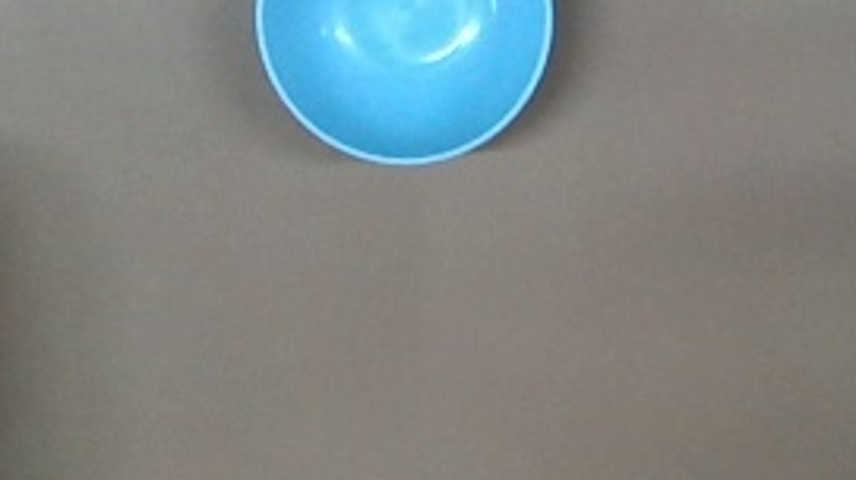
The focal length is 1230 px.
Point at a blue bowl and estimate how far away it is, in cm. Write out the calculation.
Location: (402, 17)
Opposite edges: (257, 15), (551, 15)
Size in the image = 551 - 257 = 294 px
True size: about 13.5 cm
Depth = focal length * true size / size in the image = 1230 * 13.5 / 294 = 56.5 cm
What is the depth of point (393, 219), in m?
0.63
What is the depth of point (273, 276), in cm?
64.0
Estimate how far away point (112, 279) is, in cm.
64.3
